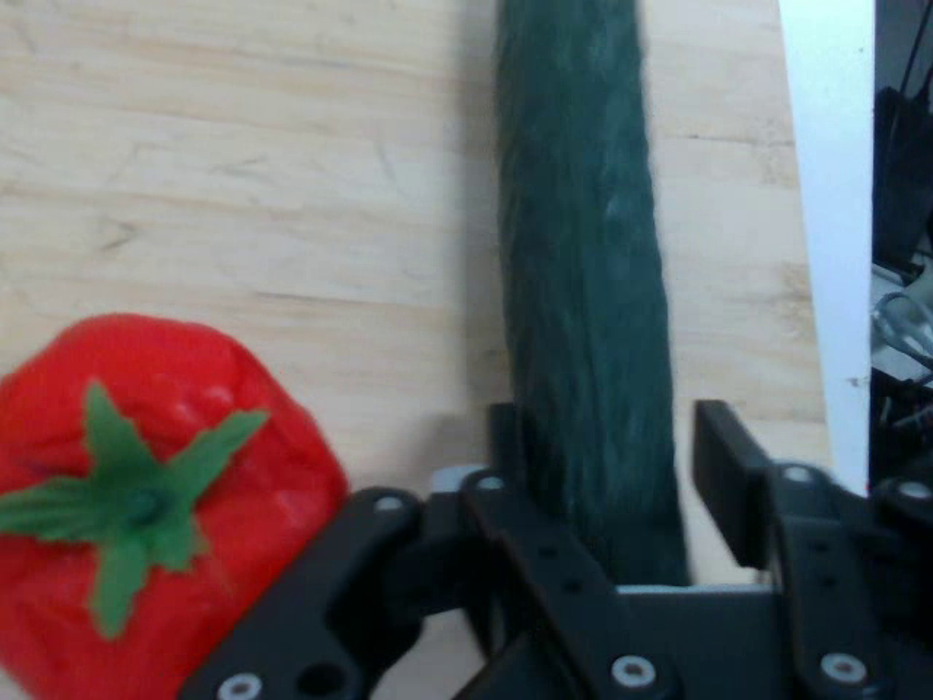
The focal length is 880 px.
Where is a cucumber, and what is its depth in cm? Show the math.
Location: (583, 263)
Endpoints: (503, 300), (663, 286)
Apparent span = sqrt((663 - 503)^2 + (300 - 286)^2) = 161 px
Actual span: about 3.3 cm
Distance = focal length * actual span / apparent span = 880 * 3.3 / 161 = 18.0 cm
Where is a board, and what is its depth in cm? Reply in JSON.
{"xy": [220, 175], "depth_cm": 23.0}
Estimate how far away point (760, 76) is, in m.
0.277
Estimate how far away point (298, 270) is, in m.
0.225
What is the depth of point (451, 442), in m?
0.218
